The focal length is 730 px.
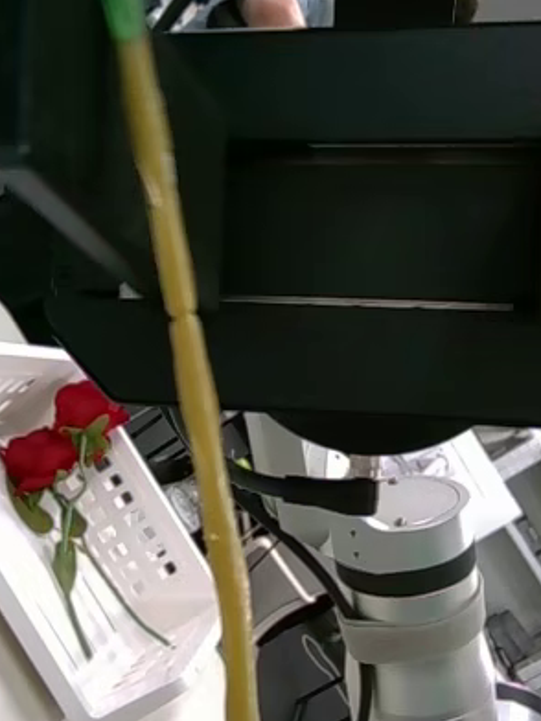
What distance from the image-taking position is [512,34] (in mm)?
122

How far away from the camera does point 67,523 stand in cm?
75.2

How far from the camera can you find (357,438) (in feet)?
0.596

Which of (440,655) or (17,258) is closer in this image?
(440,655)

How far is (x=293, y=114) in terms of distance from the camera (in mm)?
126

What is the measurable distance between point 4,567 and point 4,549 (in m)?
0.075

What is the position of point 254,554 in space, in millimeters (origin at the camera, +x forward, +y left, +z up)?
(1822, 40, -502)

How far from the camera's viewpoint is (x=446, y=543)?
31.1 centimetres

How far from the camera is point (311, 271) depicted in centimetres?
12.6

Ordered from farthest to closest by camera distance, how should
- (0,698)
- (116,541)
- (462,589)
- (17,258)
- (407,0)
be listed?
(17,258)
(116,541)
(0,698)
(462,589)
(407,0)

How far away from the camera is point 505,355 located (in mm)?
119

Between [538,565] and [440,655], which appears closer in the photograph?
[440,655]

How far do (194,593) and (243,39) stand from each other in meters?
0.787

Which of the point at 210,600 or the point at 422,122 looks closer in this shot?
the point at 422,122

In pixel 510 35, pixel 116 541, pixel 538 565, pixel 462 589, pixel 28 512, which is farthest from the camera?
pixel 538 565

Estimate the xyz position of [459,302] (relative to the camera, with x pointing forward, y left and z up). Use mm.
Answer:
(122, -31, 9)

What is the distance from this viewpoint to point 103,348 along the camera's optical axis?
12.8cm

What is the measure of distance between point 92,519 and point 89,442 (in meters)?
0.112

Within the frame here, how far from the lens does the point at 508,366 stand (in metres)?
0.119

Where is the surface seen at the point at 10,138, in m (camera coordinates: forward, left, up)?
(0.073, 0.026, 0.022)

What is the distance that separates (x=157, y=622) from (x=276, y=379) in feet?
2.555

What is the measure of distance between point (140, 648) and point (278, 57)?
0.759 meters

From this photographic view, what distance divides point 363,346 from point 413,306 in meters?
0.010
